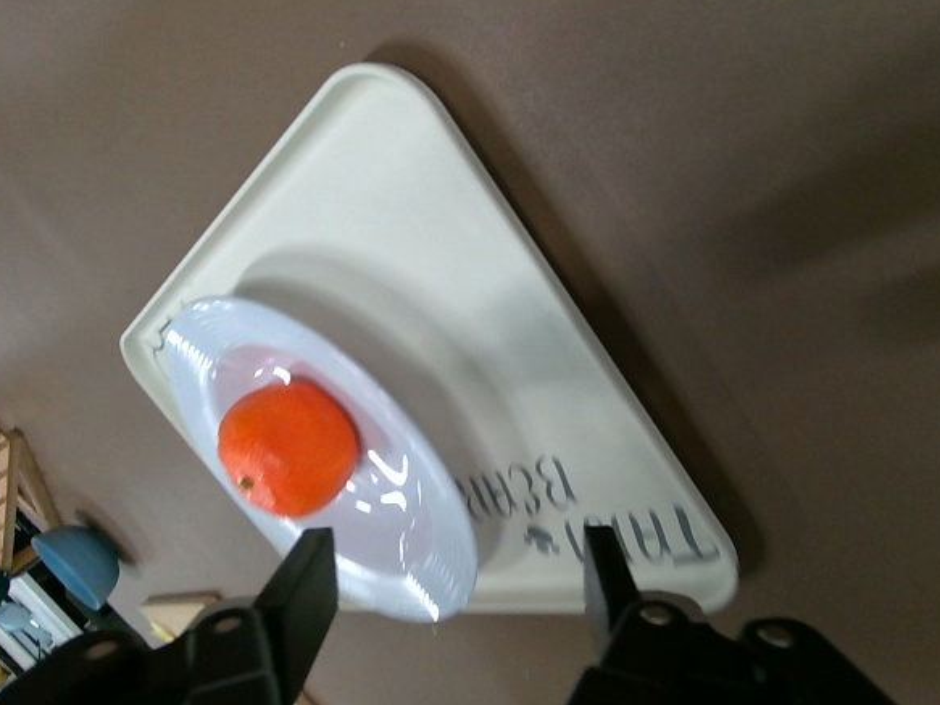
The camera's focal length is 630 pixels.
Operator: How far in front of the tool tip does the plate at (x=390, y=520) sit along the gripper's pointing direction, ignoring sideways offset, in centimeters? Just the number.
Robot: 20.4
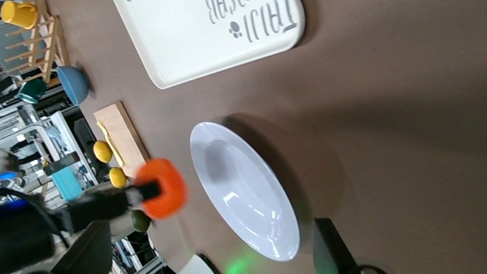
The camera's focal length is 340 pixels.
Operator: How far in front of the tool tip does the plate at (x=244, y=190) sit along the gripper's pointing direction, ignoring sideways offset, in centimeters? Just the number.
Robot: 34.6
